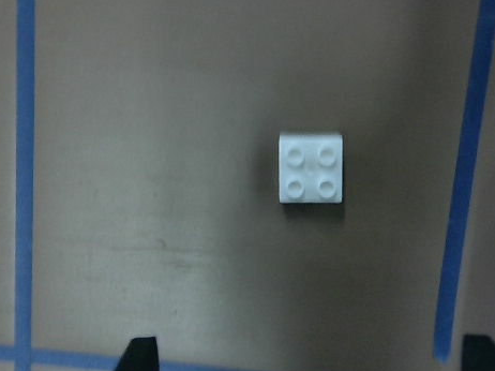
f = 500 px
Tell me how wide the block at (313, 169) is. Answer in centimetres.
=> 3.3
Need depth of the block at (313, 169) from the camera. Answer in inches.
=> 10.1
